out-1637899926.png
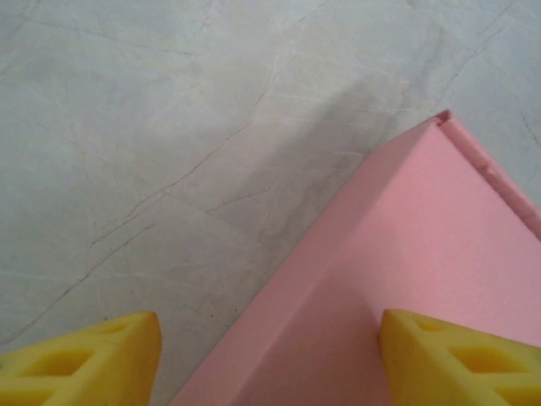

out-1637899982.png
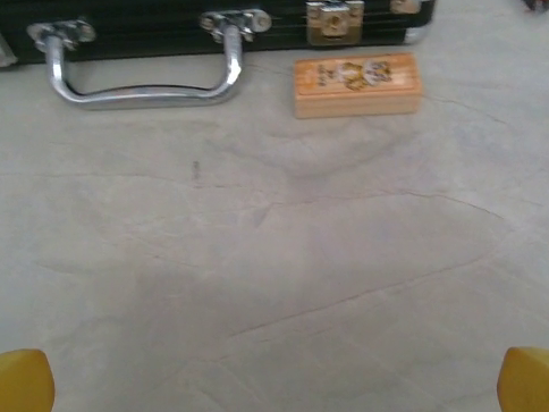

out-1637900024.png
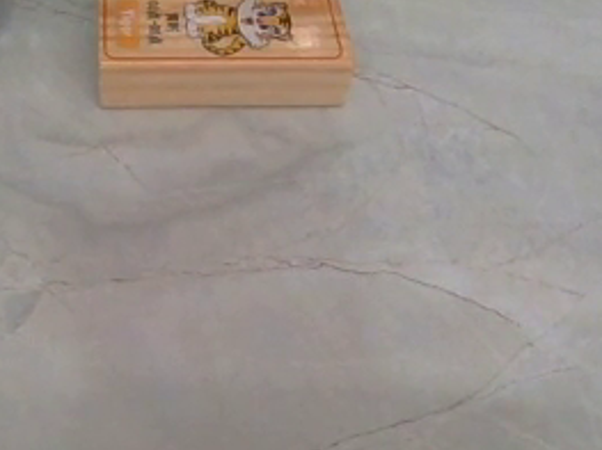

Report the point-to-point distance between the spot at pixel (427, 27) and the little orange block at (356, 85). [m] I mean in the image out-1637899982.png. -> About 0.060 meters
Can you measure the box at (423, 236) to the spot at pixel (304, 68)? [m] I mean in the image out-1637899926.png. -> About 0.089 meters
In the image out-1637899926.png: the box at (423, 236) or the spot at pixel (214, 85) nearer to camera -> The box at (423, 236)
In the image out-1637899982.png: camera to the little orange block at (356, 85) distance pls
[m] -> About 0.214 meters
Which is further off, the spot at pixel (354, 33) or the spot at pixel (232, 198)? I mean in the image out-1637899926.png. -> The spot at pixel (354, 33)
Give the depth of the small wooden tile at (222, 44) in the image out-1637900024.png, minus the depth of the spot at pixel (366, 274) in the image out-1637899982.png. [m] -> 0.041 meters
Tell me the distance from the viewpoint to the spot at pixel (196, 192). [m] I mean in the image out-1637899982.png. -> About 0.202 meters
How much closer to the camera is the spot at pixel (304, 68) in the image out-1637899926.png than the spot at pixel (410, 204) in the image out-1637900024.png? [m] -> 0.061 meters
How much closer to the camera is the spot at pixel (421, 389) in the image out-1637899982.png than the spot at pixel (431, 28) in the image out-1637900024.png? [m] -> 0.102 meters
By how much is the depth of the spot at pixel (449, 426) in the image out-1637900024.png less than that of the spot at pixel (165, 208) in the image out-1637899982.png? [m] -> 0.026 meters
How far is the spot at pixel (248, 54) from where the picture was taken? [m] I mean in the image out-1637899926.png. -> About 0.139 meters
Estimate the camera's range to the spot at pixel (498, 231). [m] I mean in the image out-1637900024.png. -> About 0.206 meters
